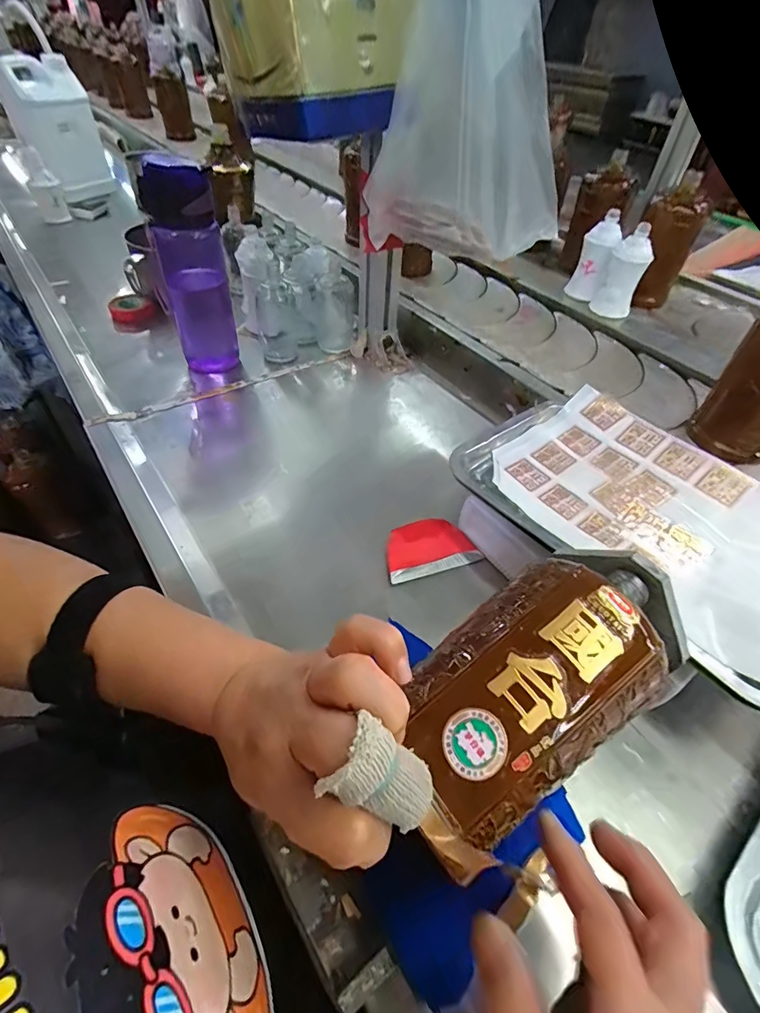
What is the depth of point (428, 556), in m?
0.416
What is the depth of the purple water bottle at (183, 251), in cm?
55.2
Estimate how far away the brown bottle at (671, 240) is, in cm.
70.9
